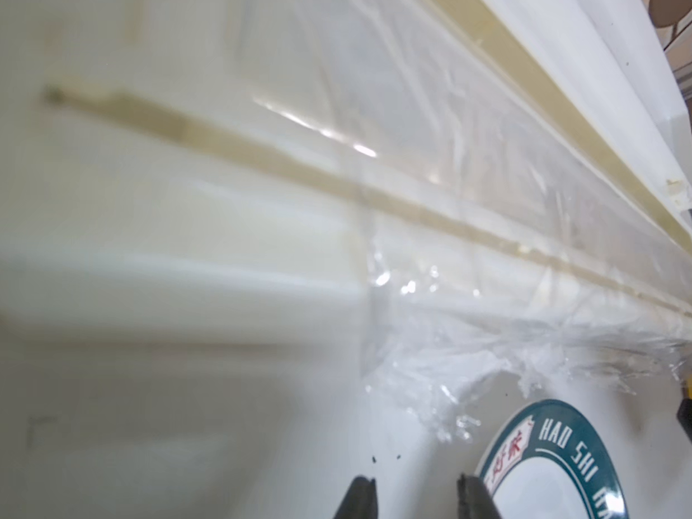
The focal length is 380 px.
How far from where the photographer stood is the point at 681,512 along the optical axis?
0.294m

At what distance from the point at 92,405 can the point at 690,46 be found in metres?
0.713

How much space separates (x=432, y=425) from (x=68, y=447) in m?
0.110

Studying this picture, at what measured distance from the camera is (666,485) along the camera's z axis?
287 mm

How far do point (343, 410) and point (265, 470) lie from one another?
0.028 metres

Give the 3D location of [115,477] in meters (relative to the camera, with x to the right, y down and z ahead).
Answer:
(-0.050, 0.046, 0.093)

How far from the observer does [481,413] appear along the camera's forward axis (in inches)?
6.49

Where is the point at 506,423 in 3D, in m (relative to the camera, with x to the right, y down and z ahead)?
(0.077, 0.073, 0.164)

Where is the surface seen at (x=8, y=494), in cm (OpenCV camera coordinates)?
(-6.4, 4.3, 8.4)

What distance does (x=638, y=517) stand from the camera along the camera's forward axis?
23.7 centimetres

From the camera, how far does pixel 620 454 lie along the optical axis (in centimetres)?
24.3

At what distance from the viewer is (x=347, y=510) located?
0.077 m

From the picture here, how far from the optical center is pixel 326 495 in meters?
0.117

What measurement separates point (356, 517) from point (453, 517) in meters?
0.092

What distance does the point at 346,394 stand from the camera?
0.412 feet

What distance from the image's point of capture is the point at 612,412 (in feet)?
0.821

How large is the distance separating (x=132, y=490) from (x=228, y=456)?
0.021 m
